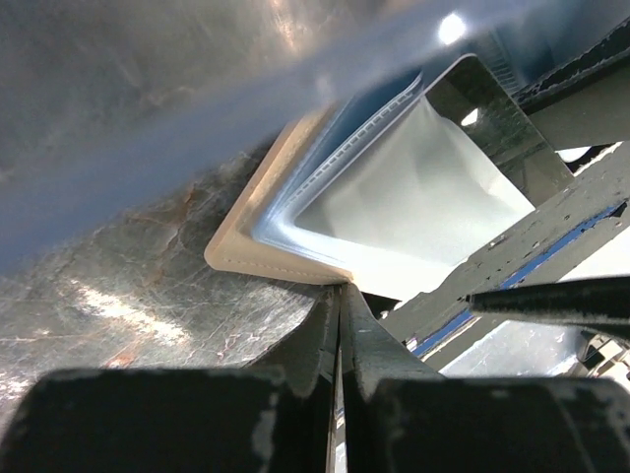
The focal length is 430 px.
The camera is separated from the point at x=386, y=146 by 3.8 inches.
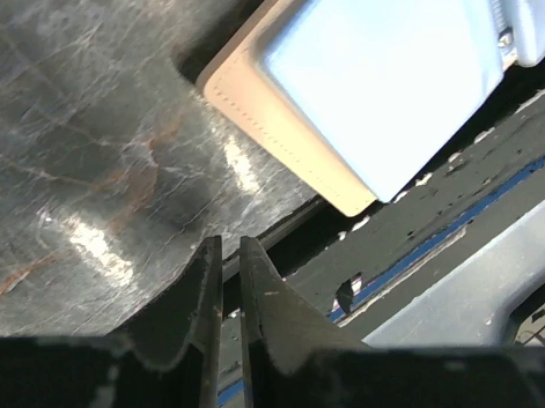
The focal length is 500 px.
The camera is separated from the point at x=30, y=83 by 3.6 inches.
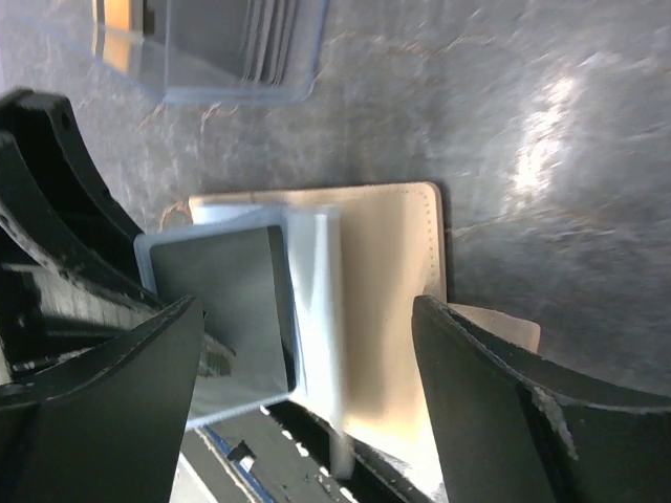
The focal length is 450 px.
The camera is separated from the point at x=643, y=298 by 4.5 inches.
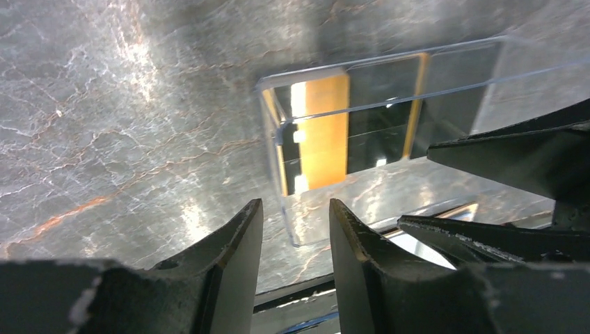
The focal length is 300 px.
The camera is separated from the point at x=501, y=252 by 5.1 inches.
